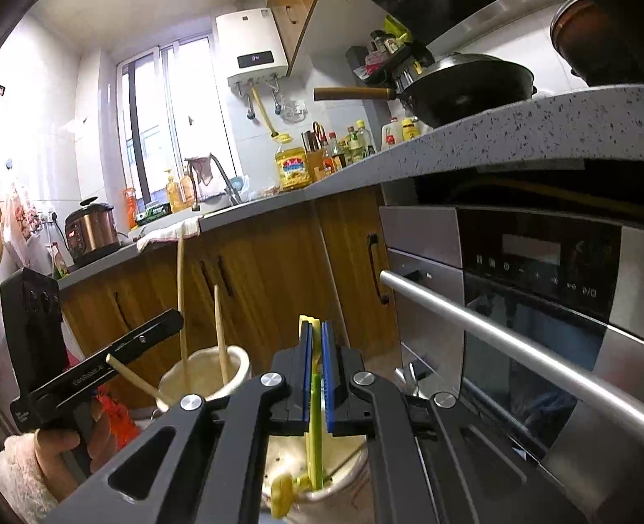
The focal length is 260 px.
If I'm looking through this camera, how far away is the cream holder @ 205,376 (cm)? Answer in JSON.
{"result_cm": 18.9}

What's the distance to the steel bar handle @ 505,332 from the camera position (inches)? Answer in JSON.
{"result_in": 7.0}

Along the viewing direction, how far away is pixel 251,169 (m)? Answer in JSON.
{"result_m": 1.308}

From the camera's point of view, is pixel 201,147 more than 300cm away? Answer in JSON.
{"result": false}

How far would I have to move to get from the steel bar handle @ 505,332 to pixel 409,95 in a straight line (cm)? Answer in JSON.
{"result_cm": 49.9}

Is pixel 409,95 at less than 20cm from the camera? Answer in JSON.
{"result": false}

